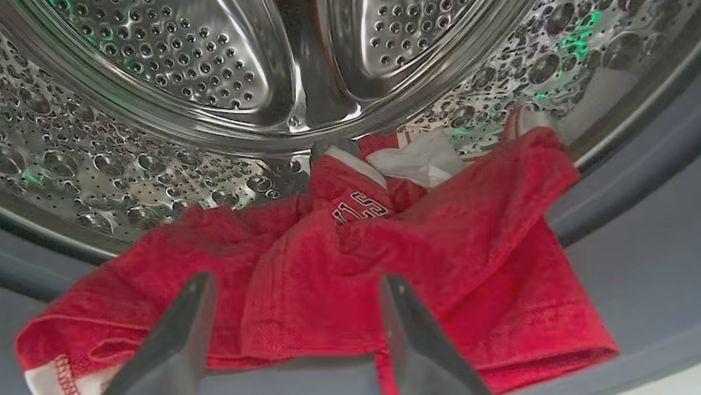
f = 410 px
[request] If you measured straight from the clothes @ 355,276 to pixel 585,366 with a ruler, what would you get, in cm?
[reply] 8.4 cm
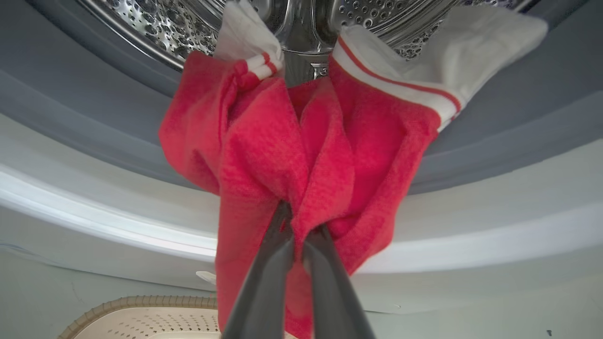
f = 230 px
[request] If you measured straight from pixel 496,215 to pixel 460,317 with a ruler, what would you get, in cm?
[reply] 44.6 cm
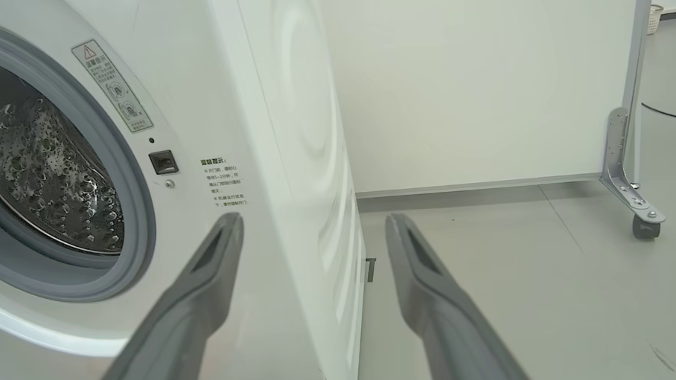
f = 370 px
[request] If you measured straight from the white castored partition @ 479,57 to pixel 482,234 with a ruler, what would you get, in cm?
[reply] 38.4 cm
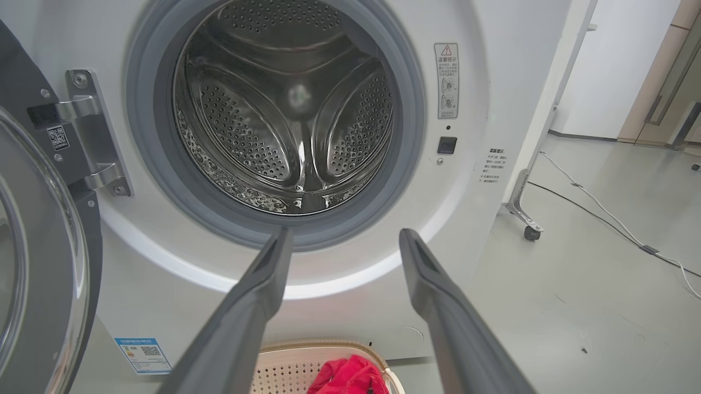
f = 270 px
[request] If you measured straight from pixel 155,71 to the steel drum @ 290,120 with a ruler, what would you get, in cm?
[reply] 35.9 cm
